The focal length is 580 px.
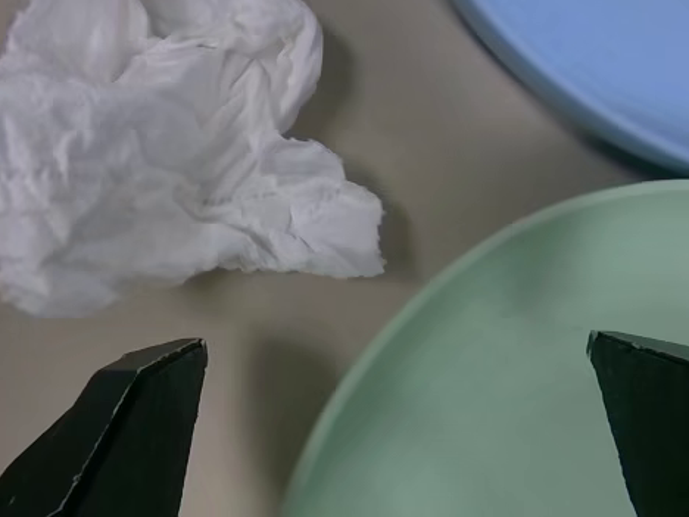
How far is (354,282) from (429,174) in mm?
34

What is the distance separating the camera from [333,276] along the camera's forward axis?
0.123 metres

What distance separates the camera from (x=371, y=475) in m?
0.114

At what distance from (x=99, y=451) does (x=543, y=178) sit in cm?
12.4

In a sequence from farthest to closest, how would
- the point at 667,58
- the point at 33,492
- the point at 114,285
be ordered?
1. the point at 667,58
2. the point at 114,285
3. the point at 33,492

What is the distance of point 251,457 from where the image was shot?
0.399 ft

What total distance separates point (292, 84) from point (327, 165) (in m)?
0.020

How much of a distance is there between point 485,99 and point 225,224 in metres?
0.078

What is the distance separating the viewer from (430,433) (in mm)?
120

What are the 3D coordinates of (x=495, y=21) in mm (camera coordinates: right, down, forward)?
(36, -57, 143)

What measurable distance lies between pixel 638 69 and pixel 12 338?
164 millimetres

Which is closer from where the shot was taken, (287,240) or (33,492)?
(33,492)

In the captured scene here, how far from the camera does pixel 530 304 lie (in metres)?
0.126

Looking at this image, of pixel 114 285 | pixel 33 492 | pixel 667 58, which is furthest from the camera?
pixel 667 58

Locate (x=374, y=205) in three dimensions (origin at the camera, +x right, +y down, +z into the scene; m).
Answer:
(0.006, -0.010, 0.118)

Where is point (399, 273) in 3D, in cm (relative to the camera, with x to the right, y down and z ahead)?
(1.3, 0.4, 13.7)

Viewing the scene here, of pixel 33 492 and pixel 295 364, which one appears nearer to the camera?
pixel 33 492

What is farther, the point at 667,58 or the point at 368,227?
the point at 667,58

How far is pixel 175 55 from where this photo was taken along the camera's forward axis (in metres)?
0.119

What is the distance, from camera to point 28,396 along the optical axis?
122mm

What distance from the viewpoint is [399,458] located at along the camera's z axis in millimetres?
117

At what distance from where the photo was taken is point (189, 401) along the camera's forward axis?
0.309 ft

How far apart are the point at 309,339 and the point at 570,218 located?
6.1cm
